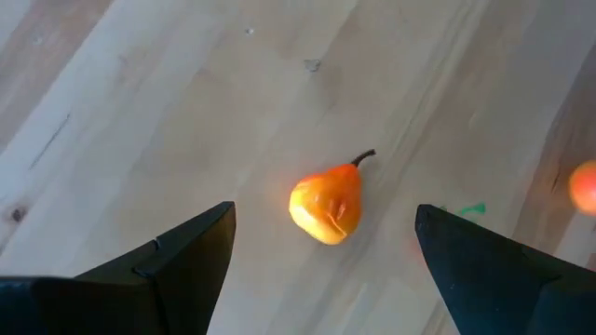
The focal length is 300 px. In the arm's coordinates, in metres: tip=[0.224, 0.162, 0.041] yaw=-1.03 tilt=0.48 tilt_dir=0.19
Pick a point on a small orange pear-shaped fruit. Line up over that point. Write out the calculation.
Small orange pear-shaped fruit: pixel (328, 205)
Spot straight below the gripper: (321, 220)
Error right in the image ≈ 0.002 m
Error up in the image ≈ 0.006 m
Image right, in the arm's axes = (cos(yaw), sin(yaw)) = (cos(-1.03), sin(-1.03)) = (0.515, -0.857)
Image up, in the arm's axes = (-sin(yaw), cos(yaw)) = (0.857, 0.515)
Move = error right * image right + error up * image up = 0.002 * (0.515, -0.857) + 0.006 * (0.857, 0.515) = (0.006, 0.001) m
New position = tip + move = (0.224, 0.162) + (0.006, 0.001) = (0.230, 0.163) m
Distance to move = sqrt(0.006^2 + 0.001^2) = 0.006 m
Lined up before moving (within 0.02 m)? 0.006 < 0.02, so yes
